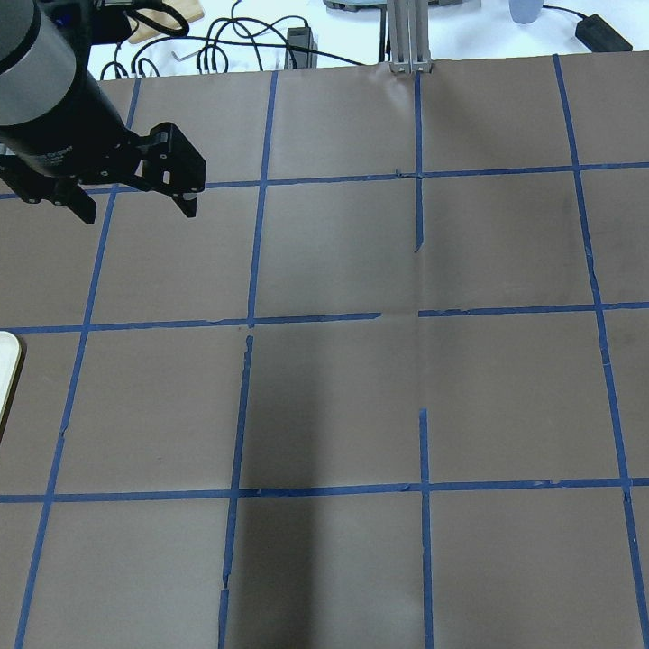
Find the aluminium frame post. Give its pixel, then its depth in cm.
(409, 24), 97.7 cm
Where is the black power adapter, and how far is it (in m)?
(593, 31), 1.164 m
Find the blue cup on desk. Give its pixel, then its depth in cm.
(525, 12), 119.1 cm
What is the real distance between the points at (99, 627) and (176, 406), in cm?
27.4
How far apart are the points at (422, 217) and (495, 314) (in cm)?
19.2
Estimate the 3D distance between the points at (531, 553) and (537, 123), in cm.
65.0
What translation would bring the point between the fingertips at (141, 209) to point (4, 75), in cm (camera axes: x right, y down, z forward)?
1.1, -3.8, -20.8
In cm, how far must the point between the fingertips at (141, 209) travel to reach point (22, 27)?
22.3
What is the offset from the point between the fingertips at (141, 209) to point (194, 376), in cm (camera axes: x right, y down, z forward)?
-5.5, 17.4, 30.2
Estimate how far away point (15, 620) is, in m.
0.745
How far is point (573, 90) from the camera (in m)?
1.038
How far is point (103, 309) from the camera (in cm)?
91.2
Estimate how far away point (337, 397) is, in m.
0.838
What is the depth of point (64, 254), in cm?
95.5
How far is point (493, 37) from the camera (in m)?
1.205
